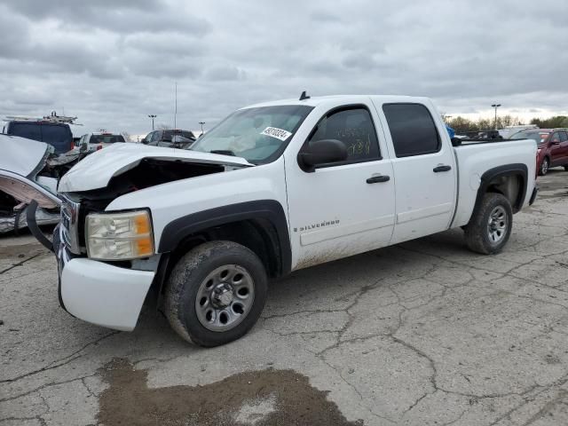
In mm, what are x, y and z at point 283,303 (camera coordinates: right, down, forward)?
(-4, 832, 4445)

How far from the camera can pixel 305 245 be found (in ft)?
12.9

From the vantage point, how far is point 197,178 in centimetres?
338

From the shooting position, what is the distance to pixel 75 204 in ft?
11.0

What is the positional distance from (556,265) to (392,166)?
2.42 m

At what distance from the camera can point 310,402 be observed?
2.86 metres

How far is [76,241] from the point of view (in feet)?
10.7

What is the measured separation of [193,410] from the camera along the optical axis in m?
2.81

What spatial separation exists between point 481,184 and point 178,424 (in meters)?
4.17

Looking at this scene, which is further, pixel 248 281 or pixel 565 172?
pixel 565 172

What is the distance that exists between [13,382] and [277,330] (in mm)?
1864

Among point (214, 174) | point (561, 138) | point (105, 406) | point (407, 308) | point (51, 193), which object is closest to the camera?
point (105, 406)

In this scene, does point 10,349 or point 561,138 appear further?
point 561,138

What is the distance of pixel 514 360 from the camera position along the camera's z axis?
3260 millimetres

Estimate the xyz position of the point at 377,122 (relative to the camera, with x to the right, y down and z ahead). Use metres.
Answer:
(0.88, -0.84, 4.51)

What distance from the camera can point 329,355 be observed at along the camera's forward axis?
134 inches

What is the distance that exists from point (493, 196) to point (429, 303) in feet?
6.66

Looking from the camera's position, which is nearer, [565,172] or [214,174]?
[214,174]

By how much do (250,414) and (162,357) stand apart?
100 cm

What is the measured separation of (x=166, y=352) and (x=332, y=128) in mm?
2303

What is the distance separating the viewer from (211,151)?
14.3 feet

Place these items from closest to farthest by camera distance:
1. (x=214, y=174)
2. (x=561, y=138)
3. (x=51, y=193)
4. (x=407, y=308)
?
1. (x=214, y=174)
2. (x=407, y=308)
3. (x=51, y=193)
4. (x=561, y=138)

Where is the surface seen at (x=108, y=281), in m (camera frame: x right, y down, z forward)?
(-1.13, 0.44, 3.10)
